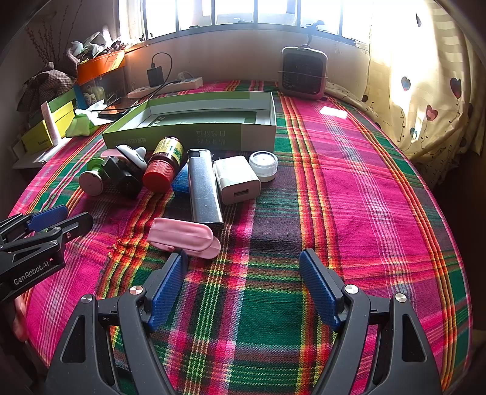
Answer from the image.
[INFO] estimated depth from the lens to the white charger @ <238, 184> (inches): 5.7
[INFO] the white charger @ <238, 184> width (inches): 1.3
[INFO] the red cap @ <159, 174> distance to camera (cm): 15.0
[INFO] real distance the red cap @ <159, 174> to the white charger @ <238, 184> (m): 0.070
